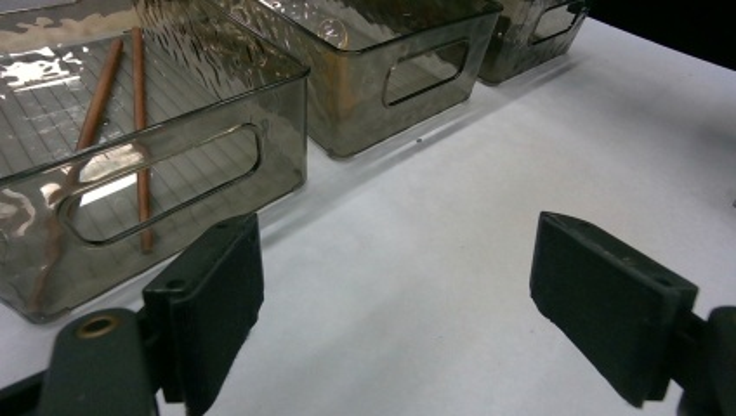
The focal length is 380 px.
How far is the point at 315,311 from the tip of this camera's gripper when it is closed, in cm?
8.7

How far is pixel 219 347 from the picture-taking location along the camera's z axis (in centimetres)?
7.3

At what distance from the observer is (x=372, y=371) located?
0.538 feet

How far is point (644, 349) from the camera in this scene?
0.222 feet

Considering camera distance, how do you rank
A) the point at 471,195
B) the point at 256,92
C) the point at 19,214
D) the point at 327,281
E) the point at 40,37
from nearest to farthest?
the point at 19,214, the point at 256,92, the point at 327,281, the point at 471,195, the point at 40,37

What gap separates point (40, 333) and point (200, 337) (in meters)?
0.148

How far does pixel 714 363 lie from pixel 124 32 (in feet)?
1.419

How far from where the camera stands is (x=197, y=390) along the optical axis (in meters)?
0.067

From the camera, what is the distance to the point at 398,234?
218mm

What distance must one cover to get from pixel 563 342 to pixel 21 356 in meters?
0.238

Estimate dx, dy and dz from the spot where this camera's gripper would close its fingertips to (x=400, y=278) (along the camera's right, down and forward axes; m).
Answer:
(0.007, 0.029, 0.085)

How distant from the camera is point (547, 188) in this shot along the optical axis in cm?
25.9

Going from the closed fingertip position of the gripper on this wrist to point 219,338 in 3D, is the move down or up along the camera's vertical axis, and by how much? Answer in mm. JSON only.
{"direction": "down", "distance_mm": 18}

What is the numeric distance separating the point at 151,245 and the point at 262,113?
0.263 feet

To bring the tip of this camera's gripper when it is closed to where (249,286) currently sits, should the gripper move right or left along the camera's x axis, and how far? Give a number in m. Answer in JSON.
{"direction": "left", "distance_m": 0.037}

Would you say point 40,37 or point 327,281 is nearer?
point 327,281

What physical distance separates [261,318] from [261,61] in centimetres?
14.1

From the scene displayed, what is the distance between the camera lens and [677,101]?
37.1 cm

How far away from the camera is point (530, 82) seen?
36.3cm

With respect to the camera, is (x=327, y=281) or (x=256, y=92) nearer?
(x=256, y=92)

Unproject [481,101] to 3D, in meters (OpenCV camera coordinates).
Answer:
(0.099, -0.094, 0.328)

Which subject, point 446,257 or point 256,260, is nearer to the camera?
point 256,260

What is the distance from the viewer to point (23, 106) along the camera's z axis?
25.6 centimetres

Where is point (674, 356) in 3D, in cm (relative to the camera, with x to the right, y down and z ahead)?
(5.4, 2.6, 6.5)

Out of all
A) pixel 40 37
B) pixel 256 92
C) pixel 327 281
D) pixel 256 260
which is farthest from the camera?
pixel 40 37

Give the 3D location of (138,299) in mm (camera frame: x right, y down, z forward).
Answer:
(-107, 42, 174)

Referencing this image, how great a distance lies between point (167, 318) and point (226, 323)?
0.014 metres
